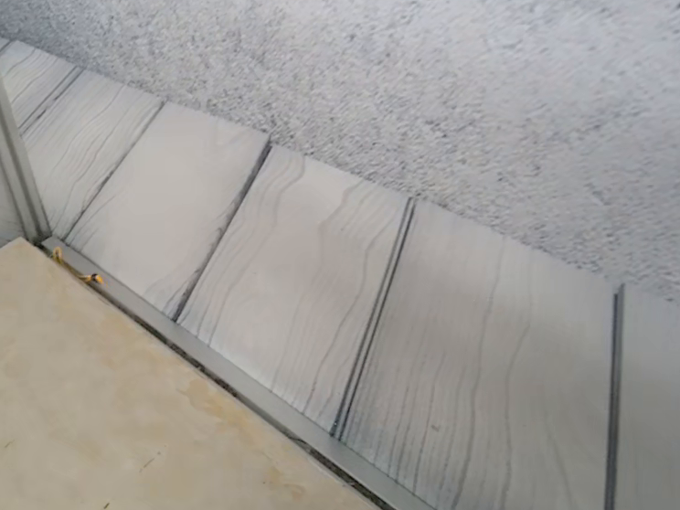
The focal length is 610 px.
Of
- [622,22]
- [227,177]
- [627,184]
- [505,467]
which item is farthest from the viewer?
[227,177]

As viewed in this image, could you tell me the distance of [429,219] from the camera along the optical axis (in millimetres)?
430

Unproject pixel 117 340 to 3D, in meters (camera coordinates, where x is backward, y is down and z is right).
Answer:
(-0.622, 0.087, -0.241)

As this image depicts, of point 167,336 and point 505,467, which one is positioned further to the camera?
point 167,336

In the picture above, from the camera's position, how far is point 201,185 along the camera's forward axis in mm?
538

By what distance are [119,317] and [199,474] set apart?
0.21 m

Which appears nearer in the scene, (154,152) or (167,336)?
(154,152)

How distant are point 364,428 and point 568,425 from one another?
17.3cm

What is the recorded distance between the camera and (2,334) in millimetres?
620

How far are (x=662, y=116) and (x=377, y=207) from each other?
0.18 metres

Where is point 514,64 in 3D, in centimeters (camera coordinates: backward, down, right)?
(-34.9, -9.0, 8.5)

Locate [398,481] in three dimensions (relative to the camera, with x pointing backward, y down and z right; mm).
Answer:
(-524, 177, 44)

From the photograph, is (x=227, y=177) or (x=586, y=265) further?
(x=227, y=177)

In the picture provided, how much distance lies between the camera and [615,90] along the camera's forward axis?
327 mm

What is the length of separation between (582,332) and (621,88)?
0.435ft

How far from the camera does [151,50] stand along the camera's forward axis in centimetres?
51.3

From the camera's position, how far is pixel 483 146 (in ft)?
1.26

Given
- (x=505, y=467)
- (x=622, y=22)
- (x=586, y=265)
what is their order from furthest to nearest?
(x=505, y=467)
(x=586, y=265)
(x=622, y=22)

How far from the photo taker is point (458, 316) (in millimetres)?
439

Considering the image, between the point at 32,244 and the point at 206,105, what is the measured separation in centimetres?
37.8

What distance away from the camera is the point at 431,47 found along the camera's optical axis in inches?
14.60

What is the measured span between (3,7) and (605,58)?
1.890 feet

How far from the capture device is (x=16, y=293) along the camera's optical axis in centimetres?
67.1
